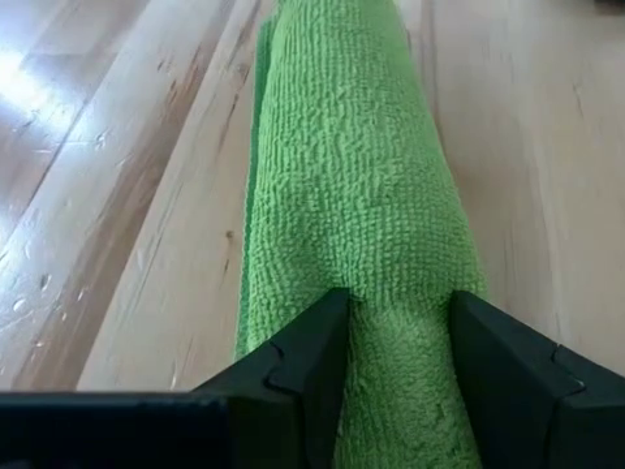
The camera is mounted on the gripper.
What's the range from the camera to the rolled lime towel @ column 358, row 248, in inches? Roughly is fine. Depth: 4 inches.
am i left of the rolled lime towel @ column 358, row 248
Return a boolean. false
